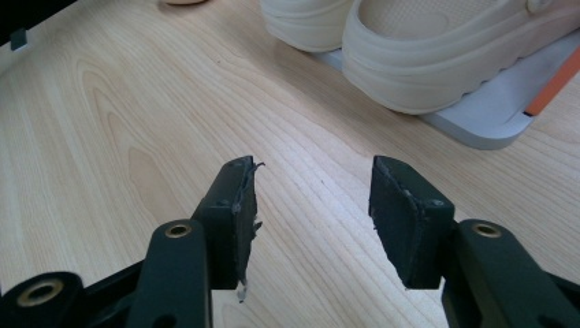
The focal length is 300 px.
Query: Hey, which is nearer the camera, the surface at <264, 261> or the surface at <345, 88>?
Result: The surface at <264, 261>.
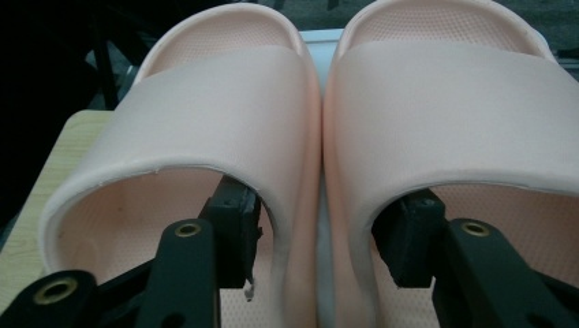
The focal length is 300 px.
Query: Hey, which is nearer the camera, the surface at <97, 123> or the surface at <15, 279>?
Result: The surface at <15, 279>.
